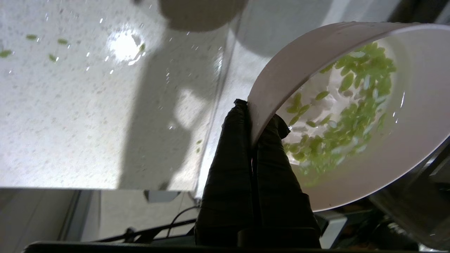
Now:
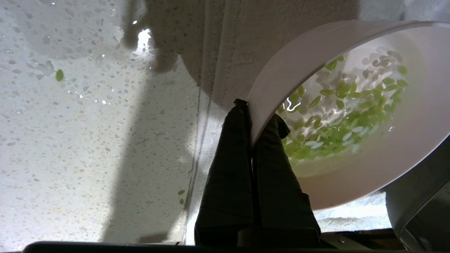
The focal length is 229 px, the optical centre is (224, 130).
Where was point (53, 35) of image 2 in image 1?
[147, 20]
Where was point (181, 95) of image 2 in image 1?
[210, 65]
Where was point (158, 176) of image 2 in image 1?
[185, 126]
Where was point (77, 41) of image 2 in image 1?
[158, 25]
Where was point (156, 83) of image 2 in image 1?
[197, 55]
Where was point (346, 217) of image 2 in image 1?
hidden
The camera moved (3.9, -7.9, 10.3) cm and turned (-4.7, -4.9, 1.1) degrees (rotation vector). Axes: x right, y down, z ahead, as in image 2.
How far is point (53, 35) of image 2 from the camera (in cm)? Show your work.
In image 1: (147, 20)
Lens distortion: small
With the camera's turn undone = (147, 20) rotated by (4.7, 4.9, -1.1) degrees = (163, 0)
Shift in x = 163 − 53 = 110 px
Pixels from centre = 163 − 224 = -61 px
Depth = (focal length × move right − pixels from centre × move ahead) / shift = (229 × 3.9 − (-61) × 10.3) / 110 = (893.1 − (-628.3)) / 110 = 1521.4 / 110 = 13.8 cm
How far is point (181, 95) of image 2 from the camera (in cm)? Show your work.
In image 1: (210, 65)
Lens distortion: small
With the camera's turn undone = (210, 65) rotated by (4.7, 4.9, -1.1) degrees = (228, 44)
Shift in y = 44 − 95 = -51 px
Pixels from centre = 44 − 130 = -86 px
Depth = (focal length × move down − pixels from centre × move ahead) / shift = (229 × (-7.9) − (-86) × 10.3) / (-51) = (-1809.1 − (-885.8)) / (-51) = -923.3 / (-51) = 18.1 cm
